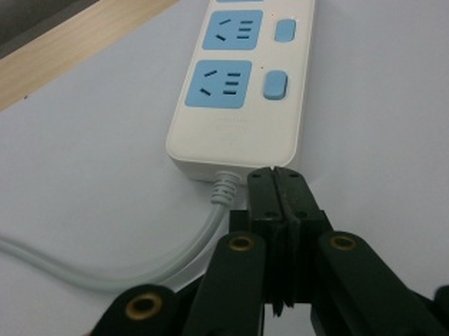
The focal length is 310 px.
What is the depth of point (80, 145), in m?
0.21
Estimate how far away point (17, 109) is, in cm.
24.0
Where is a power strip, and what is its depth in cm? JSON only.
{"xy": [233, 133], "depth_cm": 16.4}
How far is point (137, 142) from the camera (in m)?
0.21
